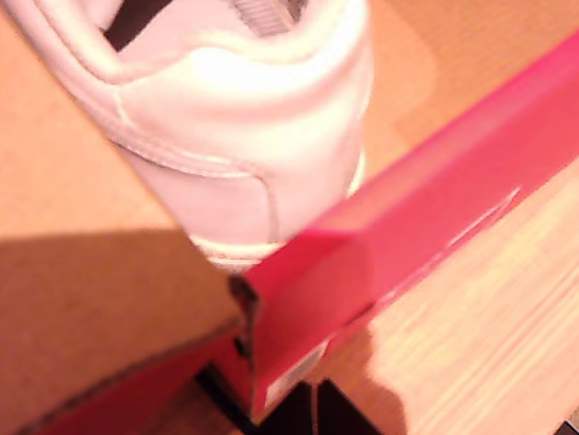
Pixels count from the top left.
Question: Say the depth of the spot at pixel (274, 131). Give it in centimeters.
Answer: 13.7

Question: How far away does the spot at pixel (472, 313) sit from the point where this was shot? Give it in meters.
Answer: 0.204

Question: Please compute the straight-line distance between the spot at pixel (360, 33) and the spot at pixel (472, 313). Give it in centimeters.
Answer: 10.5

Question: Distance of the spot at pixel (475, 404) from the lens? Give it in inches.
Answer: 7.6

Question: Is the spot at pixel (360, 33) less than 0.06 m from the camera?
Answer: No

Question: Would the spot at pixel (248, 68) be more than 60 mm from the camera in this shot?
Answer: Yes

